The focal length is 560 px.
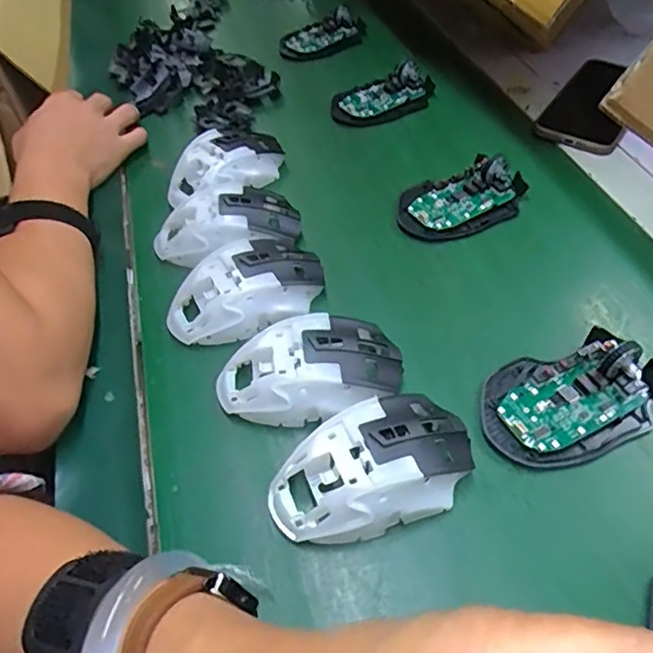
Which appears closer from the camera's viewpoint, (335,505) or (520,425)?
(335,505)

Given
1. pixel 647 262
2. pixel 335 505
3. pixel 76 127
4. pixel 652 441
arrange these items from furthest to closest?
1. pixel 76 127
2. pixel 647 262
3. pixel 652 441
4. pixel 335 505

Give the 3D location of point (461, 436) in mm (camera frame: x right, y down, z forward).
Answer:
(76, 62, 319)

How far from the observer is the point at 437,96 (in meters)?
0.581

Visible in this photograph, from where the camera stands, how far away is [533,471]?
12.57 inches

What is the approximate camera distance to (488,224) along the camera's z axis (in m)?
0.455

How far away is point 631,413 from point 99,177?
1.472 feet

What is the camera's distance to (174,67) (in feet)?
1.959

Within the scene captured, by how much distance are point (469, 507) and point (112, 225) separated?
34.5 centimetres

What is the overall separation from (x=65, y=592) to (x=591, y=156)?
0.521 metres

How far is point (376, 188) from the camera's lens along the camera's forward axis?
50.2 cm

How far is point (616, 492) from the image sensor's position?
0.310 meters

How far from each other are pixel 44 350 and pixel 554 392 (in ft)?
0.969

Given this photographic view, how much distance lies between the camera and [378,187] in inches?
19.85

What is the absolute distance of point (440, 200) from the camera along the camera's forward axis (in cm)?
46.4

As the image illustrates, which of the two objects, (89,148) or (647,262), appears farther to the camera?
(89,148)

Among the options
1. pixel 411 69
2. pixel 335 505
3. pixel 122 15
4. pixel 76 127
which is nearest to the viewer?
pixel 335 505

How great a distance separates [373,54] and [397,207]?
10.64 inches

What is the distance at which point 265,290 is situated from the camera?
15.00 inches

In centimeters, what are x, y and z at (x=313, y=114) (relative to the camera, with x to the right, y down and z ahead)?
(-1.4, -21.7, 57.5)

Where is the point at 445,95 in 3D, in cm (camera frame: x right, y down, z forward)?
(12.3, -23.9, 58.1)

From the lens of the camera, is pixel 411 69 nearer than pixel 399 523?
No

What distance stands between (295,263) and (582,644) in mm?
308
